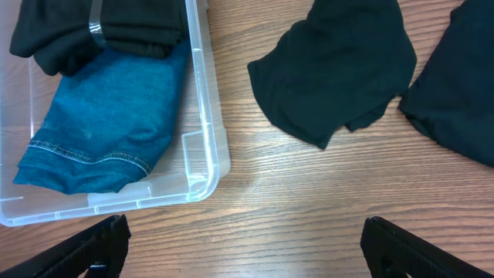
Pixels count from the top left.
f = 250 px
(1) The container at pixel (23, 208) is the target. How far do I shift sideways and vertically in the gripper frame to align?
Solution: Left: 27.1 cm, down: 13.2 cm.
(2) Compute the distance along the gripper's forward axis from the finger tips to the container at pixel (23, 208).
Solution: Approximately 16.6 cm.
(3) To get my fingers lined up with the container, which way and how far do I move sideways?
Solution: Left: 27.1 cm.
